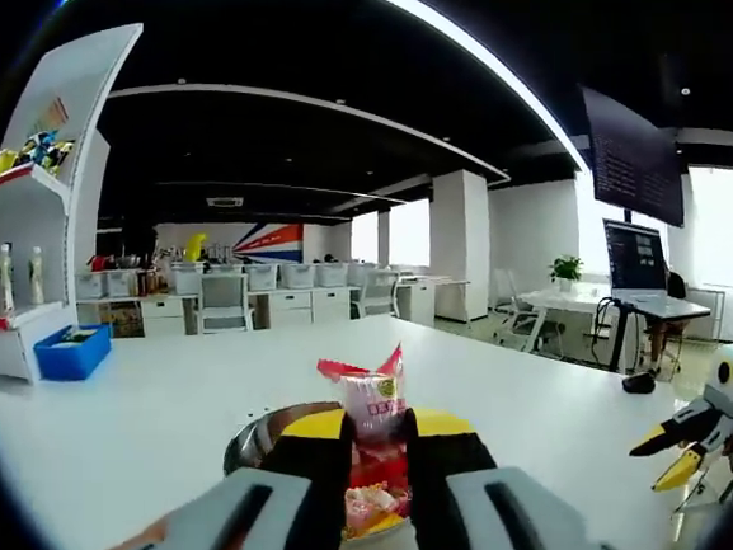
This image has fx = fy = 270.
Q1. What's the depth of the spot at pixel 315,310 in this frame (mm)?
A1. 2424 mm

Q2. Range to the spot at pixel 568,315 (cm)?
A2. 209.4 cm

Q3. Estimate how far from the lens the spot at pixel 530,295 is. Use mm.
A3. 1950 mm

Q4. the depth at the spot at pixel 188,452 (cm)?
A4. 25.5 cm

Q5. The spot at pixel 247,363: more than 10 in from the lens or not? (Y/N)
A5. Y

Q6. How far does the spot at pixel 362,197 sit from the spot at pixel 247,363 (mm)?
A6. 5265 mm

